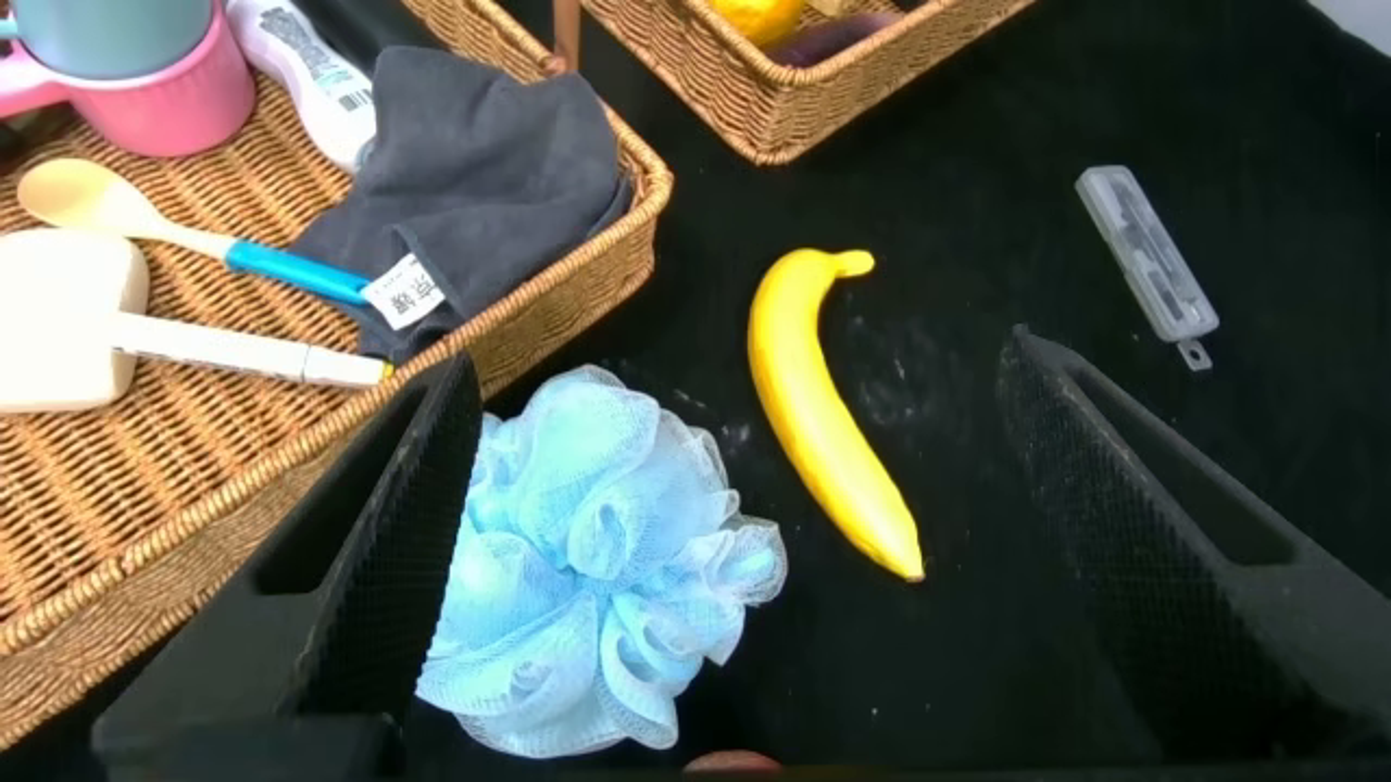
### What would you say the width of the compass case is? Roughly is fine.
Something like 4 cm.

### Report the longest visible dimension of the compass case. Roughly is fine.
Somewhere around 15 cm.

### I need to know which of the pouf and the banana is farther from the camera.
The banana is deeper.

